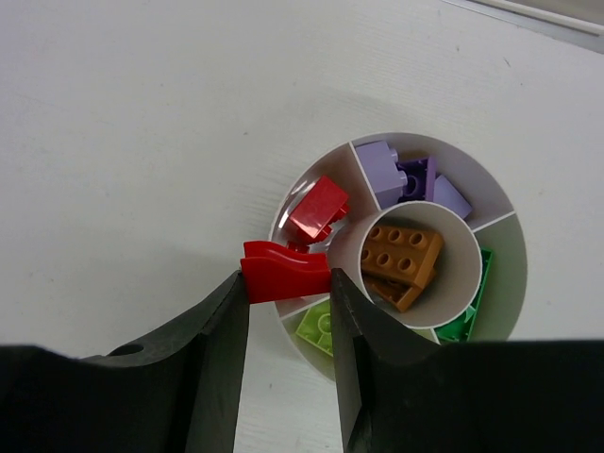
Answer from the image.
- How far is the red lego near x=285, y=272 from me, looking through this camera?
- Depth: 13.9 centimetres.
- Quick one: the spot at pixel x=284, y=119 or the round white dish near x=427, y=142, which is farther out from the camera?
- The spot at pixel x=284, y=119 lies farther out.
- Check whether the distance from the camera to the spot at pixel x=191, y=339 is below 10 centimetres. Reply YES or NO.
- YES.
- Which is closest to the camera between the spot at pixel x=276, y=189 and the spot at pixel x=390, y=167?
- Should be the spot at pixel x=390, y=167.
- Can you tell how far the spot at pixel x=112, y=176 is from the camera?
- Close to 28.4 centimetres.
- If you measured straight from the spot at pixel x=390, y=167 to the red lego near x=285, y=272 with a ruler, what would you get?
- I'd say 10.6 centimetres.
